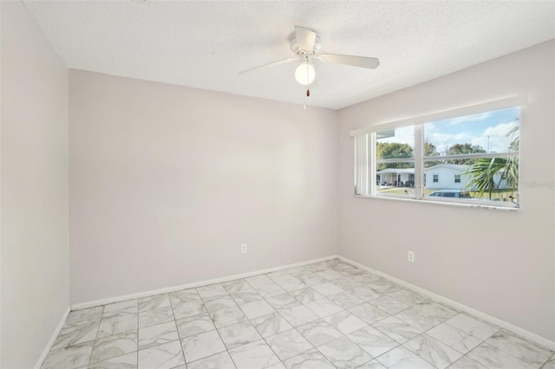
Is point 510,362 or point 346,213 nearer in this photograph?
point 510,362

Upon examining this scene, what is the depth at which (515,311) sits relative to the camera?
7.07 ft

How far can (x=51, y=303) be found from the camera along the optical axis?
6.64ft

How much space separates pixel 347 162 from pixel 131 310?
129 inches

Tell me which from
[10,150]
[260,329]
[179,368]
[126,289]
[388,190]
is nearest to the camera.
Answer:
[10,150]

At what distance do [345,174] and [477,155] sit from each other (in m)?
1.75

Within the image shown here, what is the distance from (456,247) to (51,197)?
3.69m

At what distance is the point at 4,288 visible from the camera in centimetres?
136

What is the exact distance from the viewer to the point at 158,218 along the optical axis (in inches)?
112

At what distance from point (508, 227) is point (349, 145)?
214 centimetres

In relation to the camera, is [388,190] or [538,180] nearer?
[538,180]

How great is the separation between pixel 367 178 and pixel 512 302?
1986 mm

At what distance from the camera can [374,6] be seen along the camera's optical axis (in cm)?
159

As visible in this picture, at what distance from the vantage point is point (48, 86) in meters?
2.01

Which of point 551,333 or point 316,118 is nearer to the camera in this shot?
point 551,333

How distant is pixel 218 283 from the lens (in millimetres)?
3146

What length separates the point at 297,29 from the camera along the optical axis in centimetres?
160

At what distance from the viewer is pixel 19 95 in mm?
1553

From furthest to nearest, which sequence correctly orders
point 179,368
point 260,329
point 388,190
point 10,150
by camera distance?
point 388,190 > point 260,329 > point 179,368 > point 10,150

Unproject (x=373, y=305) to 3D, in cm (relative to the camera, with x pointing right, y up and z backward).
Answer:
(98, -124, -262)

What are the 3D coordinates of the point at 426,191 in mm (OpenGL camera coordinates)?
(1702, -84, -2920)

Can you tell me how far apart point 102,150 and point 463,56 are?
3.51 metres

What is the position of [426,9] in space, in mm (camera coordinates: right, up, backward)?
(945, 1110, -1621)
